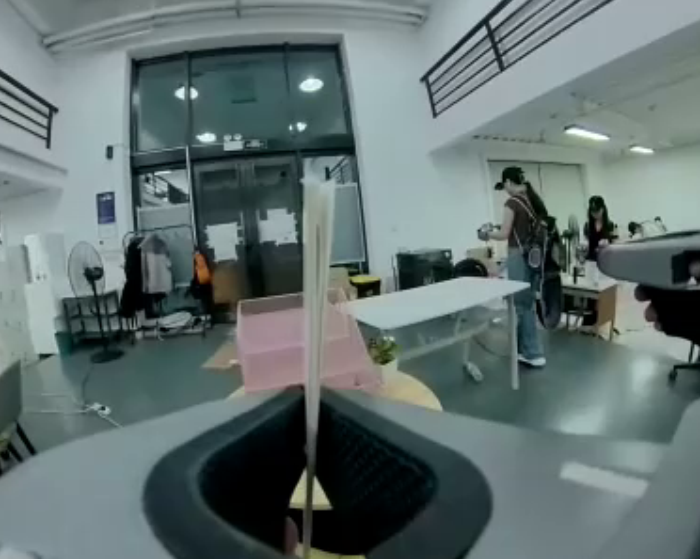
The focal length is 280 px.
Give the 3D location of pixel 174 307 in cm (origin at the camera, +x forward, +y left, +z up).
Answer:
(345.9, 240.3, -43.6)

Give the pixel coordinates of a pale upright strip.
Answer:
[311, 335]

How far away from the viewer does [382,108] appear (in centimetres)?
382.7

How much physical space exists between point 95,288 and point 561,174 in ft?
26.486

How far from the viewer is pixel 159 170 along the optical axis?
317.5 centimetres

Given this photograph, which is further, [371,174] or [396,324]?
[371,174]

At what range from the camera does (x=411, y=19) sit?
141.17 inches

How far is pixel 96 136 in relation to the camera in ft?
8.467

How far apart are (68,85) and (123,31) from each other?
113.4cm

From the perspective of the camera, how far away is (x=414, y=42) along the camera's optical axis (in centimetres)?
383.4

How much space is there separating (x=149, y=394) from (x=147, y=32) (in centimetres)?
459.5

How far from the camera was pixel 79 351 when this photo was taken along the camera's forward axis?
258.1cm

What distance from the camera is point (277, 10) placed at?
294.4 cm

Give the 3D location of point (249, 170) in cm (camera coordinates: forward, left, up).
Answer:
(357.6, 137.4, 151.7)

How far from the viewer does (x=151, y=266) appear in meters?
2.959

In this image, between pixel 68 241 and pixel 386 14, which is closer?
pixel 68 241

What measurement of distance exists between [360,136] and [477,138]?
2.087m
